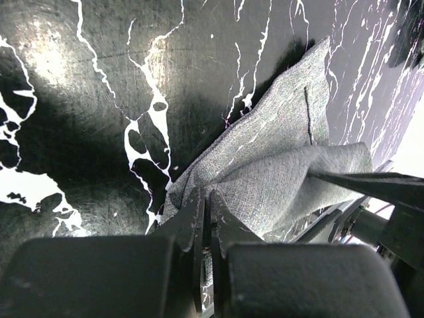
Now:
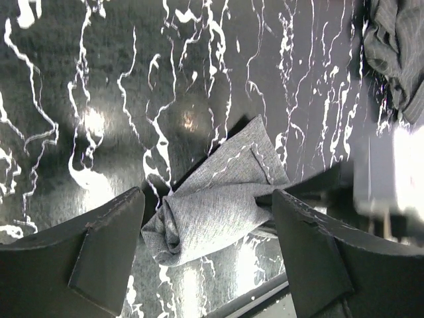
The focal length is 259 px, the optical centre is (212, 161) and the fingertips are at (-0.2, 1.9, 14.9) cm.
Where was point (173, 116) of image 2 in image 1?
[179, 56]
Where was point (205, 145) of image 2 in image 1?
[224, 106]
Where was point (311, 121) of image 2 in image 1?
[348, 67]
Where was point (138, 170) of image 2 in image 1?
[116, 157]
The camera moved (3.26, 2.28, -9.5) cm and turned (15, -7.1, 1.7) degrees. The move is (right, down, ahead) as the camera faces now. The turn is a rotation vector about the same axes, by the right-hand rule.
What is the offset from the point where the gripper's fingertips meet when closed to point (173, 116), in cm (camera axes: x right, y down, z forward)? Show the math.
Same point in image 1: (179, 56)
Lens distortion: small
Corrected for the turn = (179, 56) rotated by (-15, 7.1, -1.7) degrees = (211, 130)
Shift in x = 211 − 173 = 38 px
Pixels from centre = 211 − 212 = -1 px
Depth = (focal length × move right − pixels from centre × move ahead) ÷ shift = (259 × 3.26 − (-1) × (-9.5)) ÷ 38 = (844.34 − 9.5) ÷ 38 = 834.84 ÷ 38 = 22.0 cm
Right of the camera = (x − centre x) × depth ÷ focal length = (173 − 212) × 22.0 ÷ 259 = -3.3 cm
Down from the camera = (y − centre y) × depth ÷ focal length = (116 − 161) × 22.0 ÷ 259 = -3.8 cm
From the fingertips = (right, down, depth) − fingertips = (-3.3, -3.8, 22.0) − (-0.2, 1.9, 14.9) = (-3.1, -5.7, 7.1) cm
Would closing now pinch that exact spot? no
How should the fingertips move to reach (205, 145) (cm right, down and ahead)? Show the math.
Same point in image 1: (224, 106)
Lens distortion: small
Corrected for the turn = (224, 106) rotated by (-15, 7.1, -1.7) degrees = (255, 174)
Shift in x = 255 − 205 = 50 px
Pixels from centre = 255 − 212 = 43 px
Depth = (focal length × move right − pixels from centre × move ahead) ÷ shift = (259 × 3.26 − 43 × (-9.5)) ÷ 50 = (844.34 − (-408.5)) ÷ 50 = 1252.84 ÷ 50 = 25.1 cm
Right of the camera = (x − centre x) × depth ÷ focal length = (205 − 212) × 25.1 ÷ 259 = -0.7 cm
Down from the camera = (y − centre y) × depth ÷ focal length = (145 − 161) × 25.1 ÷ 259 = -1.6 cm
From the fingertips = (right, down, depth) − fingertips = (-0.7, -1.6, 25.1) − (-0.2, 1.9, 14.9) = (-0.5, -3.5, 10.2) cm
Would closing now pinch that exact spot? no
